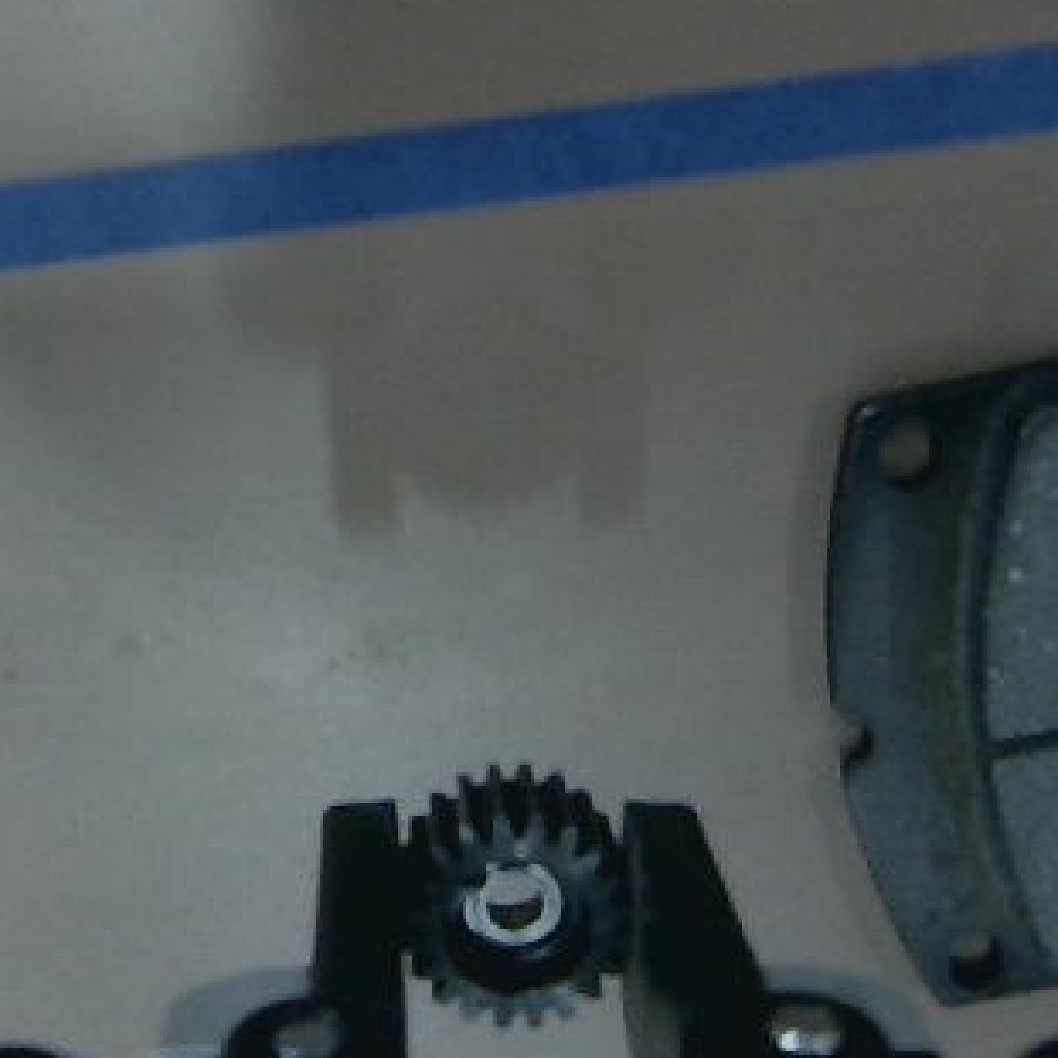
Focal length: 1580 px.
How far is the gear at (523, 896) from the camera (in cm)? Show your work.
Actual size ~ 1.8 cm
Endpoints: (416, 896), (624, 896)
Size in pixels = 624 - 416 = 208 px
Distance from the camera = focal length * actual size / size in pixels = 1580 * 1.8 / 208 = 13.7 cm
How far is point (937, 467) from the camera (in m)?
0.183
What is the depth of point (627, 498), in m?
0.188
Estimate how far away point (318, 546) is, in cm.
18.8
